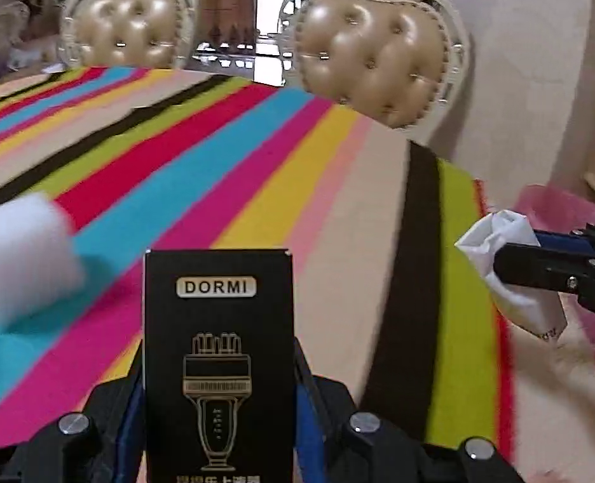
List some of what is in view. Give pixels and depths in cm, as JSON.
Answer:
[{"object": "paper packet", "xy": [533, 306], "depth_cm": 16.1}, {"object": "white foam block", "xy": [19, 259], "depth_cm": 17.8}, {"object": "black DORMI box", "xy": [219, 395], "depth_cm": 8.8}, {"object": "striped tablecloth", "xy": [286, 179], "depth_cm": 38.1}]

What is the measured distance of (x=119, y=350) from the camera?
19.5 centimetres

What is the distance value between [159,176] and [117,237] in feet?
0.342

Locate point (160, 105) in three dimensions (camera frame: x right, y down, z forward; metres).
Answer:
(-0.203, -0.212, 0.551)

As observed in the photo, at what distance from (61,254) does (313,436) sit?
18.8cm

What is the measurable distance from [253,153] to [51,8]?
160.54 inches

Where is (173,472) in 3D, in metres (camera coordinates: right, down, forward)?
(-0.028, 0.057, 0.080)

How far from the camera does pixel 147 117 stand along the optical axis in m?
0.508

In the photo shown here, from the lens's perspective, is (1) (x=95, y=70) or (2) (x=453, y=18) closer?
(1) (x=95, y=70)

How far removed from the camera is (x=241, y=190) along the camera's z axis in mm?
354

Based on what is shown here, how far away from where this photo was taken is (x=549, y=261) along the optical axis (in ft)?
0.474

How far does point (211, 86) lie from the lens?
0.663 m

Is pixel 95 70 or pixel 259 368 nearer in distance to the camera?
pixel 259 368

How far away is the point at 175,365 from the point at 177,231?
0.217 metres

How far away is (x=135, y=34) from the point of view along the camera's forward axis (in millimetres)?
1085

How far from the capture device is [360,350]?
8.69 inches

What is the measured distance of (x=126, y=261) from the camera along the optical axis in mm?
256

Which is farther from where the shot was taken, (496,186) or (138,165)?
(496,186)
